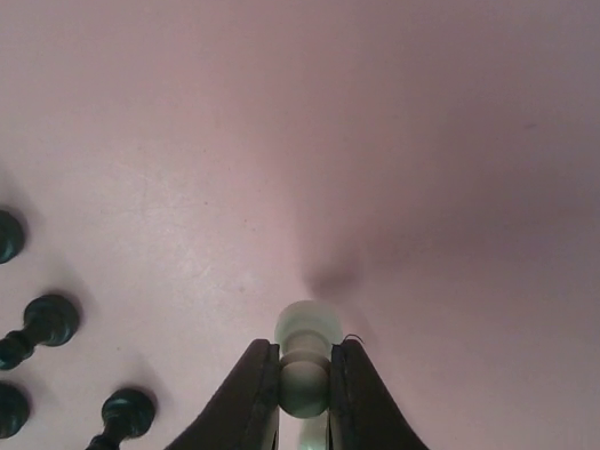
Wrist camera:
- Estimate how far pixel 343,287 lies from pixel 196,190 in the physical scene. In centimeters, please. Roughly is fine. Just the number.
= 5
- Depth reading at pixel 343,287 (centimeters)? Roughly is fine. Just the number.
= 12
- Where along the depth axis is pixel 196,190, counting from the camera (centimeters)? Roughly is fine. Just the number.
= 12
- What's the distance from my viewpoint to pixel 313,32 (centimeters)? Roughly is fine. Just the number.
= 10
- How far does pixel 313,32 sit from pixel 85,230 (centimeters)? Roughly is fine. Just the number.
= 8
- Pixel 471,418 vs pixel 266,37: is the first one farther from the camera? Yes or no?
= Yes.
